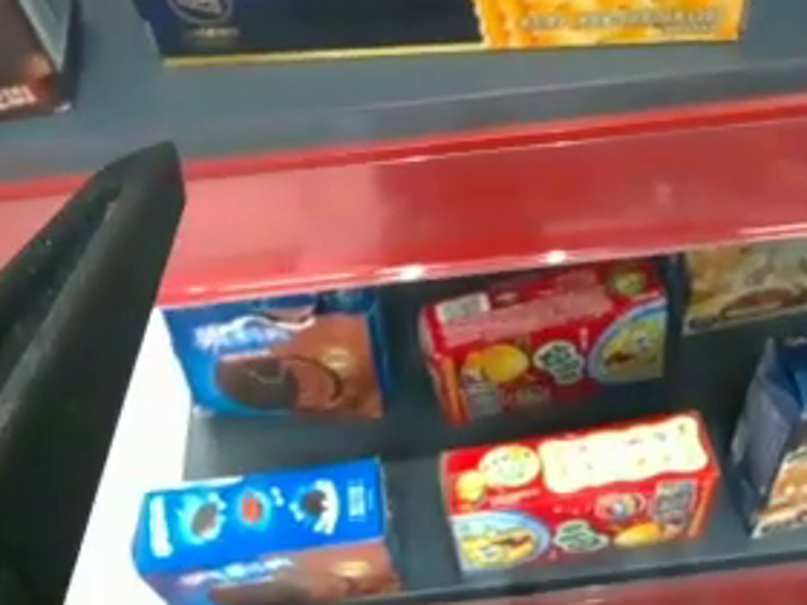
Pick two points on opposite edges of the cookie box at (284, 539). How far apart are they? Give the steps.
Physical size ≈ 13.0 cm
Endpoints: (138, 563), (385, 524)
Size in pixels = √((385 - 138)² + (563 - 524)²) = 250 px
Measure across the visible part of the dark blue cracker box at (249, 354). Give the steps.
Physical size ≈ 12.5 cm
Endpoints: (177, 354), (381, 354)
Size in pixels = 381 - 177 = 204 px
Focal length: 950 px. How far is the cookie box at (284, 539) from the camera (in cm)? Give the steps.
Distance = focal length · physical size / size in pixels = 950 · 13.0 / 250 = 49.4 cm
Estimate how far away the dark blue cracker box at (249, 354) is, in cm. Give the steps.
Distance = focal length · physical size / size in pixels = 950 · 12.5 / 204 = 58.2 cm
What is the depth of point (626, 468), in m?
0.51
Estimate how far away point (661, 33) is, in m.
0.25
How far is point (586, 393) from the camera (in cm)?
61.4
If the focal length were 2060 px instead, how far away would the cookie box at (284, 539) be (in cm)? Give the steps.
Distance = focal length · physical size / size in pixels = 2060 · 13.0 / 250 = 107.1 cm
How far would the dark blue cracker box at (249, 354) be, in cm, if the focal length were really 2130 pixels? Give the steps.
Distance = focal length · physical size / size in pixels = 2130 · 12.5 / 204 = 130.5 cm
